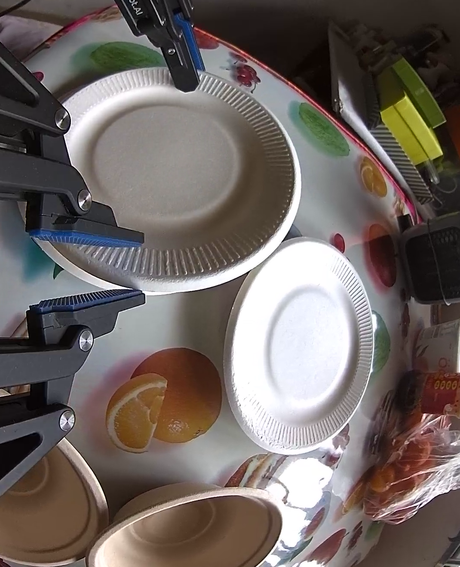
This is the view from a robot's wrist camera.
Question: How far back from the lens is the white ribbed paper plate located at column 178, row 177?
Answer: 15.2 centimeters

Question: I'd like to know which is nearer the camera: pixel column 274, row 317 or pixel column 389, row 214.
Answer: pixel column 274, row 317

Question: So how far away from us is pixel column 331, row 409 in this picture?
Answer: 20.8 centimeters

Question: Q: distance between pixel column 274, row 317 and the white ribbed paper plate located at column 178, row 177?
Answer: 11.8 centimeters

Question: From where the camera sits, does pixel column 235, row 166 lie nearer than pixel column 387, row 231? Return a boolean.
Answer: true

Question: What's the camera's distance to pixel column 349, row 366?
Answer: 22.9 centimeters

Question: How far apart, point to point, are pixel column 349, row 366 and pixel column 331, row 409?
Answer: 4.5 centimeters

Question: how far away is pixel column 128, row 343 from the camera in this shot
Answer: 14.7 centimeters

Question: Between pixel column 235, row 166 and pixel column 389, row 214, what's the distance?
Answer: 29.2 centimeters

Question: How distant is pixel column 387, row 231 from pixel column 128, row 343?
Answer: 35.3 centimeters

